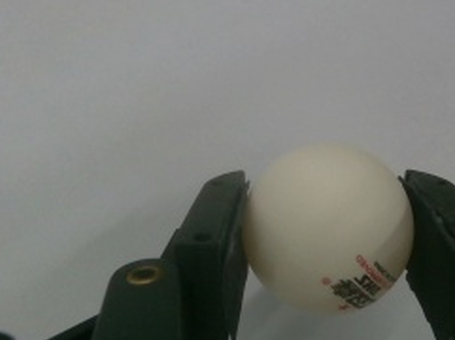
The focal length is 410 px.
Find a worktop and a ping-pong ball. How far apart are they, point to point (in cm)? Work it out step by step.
Worktop: pixel (74, 95), depth ≈ 17.4 cm
Ping-pong ball: pixel (329, 227), depth ≈ 6.9 cm
Offset in the image plane ≈ 10.7 cm
Depth offset = 17.4 − 6.9 = 10.5 cm
Total distance = √(offset in the image plane² + depth offset²) = √(10.7² + 10.5²) = 15.0 cm
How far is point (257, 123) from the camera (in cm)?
17.7
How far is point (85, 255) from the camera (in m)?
0.135
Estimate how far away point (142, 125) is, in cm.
16.9
